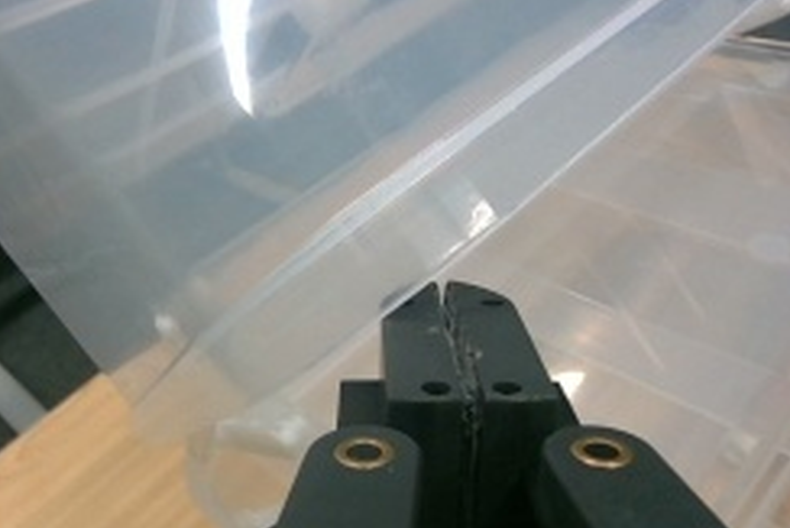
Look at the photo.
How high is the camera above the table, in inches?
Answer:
The camera is at 11.0in.
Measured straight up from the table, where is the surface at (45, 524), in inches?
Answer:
It's 0.0in up.
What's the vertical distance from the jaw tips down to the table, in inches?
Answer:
I'd estimate 7.8in.
